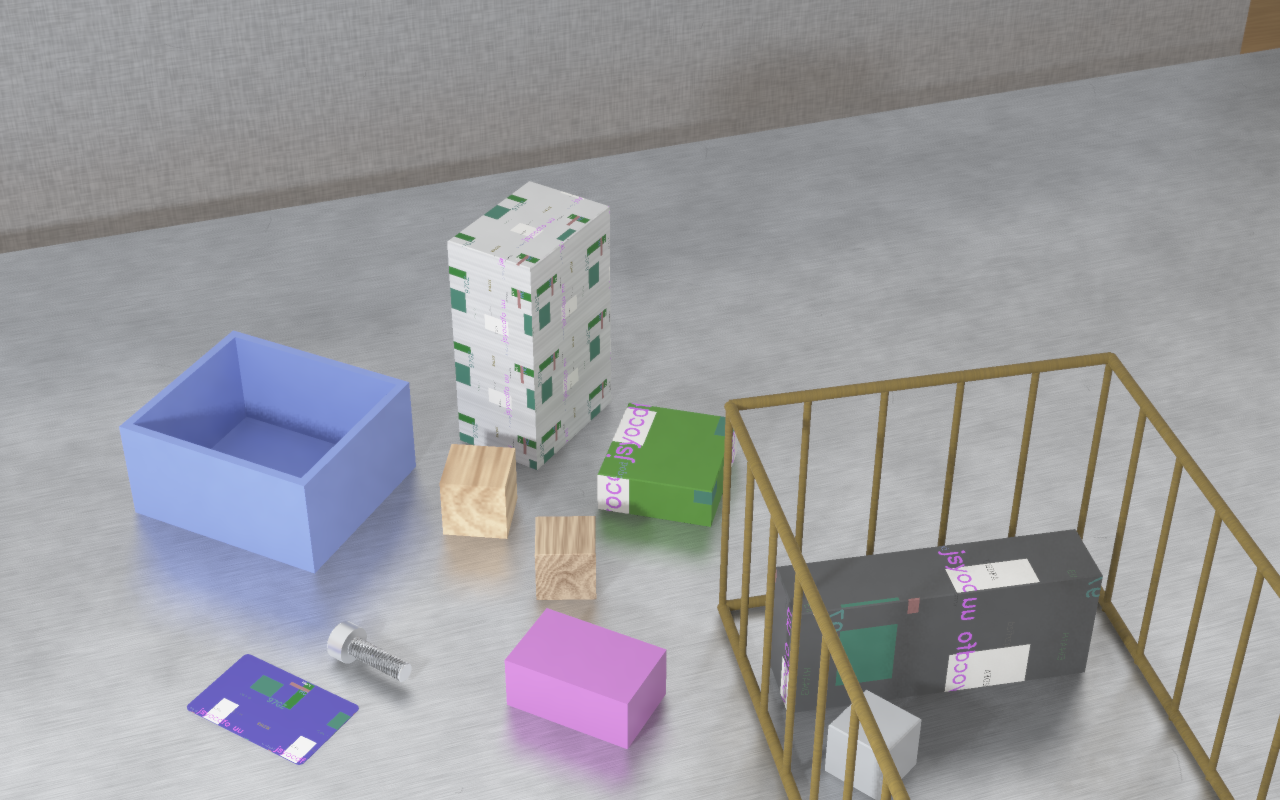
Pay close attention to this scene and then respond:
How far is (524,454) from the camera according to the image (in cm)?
129.1

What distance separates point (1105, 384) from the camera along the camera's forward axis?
1.137 meters

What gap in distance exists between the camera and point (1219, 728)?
1.044 m

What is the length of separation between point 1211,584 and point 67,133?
0.982 metres

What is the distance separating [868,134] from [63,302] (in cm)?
69.2

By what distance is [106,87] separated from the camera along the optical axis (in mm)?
1590

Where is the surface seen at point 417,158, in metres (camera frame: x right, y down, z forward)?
(-0.199, -0.216, 1.722)

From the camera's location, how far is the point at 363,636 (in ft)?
3.746

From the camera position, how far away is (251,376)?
4.305 ft

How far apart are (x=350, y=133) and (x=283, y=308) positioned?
28.5 cm

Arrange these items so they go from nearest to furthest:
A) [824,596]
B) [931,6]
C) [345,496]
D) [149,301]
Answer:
1. [824,596]
2. [345,496]
3. [149,301]
4. [931,6]

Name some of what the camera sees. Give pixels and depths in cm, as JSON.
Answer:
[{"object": "bin", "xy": [276, 431], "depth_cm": 132.3}, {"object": "cube", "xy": [478, 491], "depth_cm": 121.5}]

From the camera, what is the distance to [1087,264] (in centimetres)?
150.9

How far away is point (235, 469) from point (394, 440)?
0.377ft

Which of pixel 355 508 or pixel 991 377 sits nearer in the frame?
pixel 991 377

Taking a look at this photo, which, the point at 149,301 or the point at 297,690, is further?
the point at 149,301

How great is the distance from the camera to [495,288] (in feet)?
4.019

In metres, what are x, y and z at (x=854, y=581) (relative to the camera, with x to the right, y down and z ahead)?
(0.121, 0.102, 1.086)
